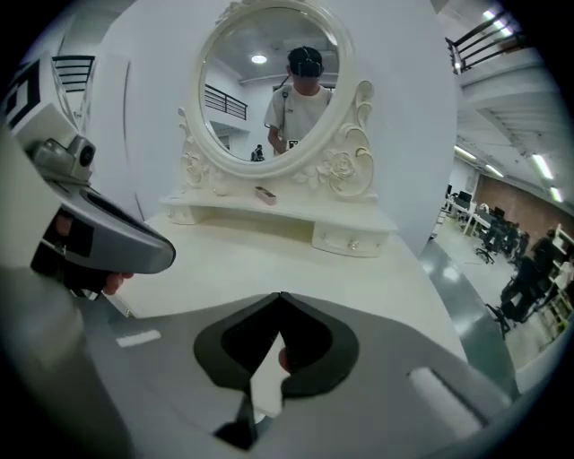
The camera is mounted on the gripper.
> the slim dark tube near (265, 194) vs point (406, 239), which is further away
point (406, 239)
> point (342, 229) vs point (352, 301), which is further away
point (342, 229)
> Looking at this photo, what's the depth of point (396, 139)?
10 in
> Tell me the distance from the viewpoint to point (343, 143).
12 in
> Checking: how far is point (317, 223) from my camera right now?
12 in
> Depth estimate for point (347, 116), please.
10 in
